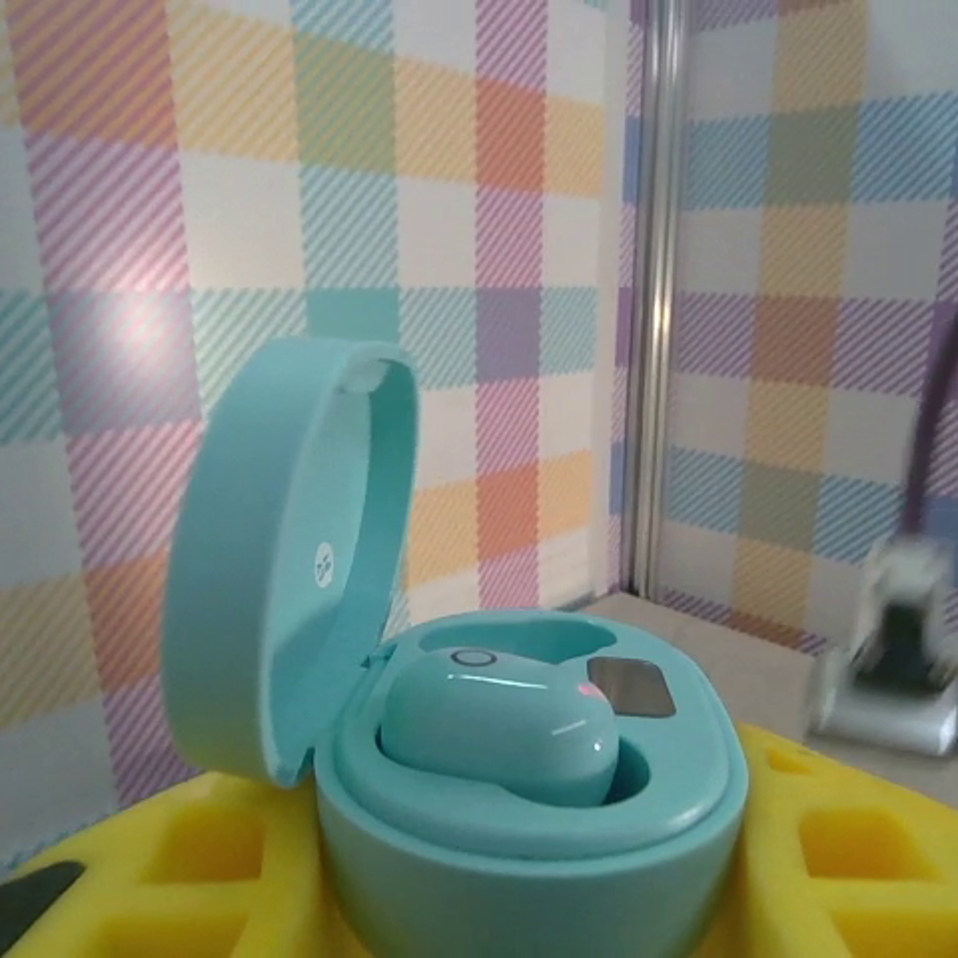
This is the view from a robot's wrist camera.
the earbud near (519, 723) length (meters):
0.02
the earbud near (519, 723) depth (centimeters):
6
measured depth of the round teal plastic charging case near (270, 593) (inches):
2
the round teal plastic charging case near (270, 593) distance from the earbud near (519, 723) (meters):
0.02
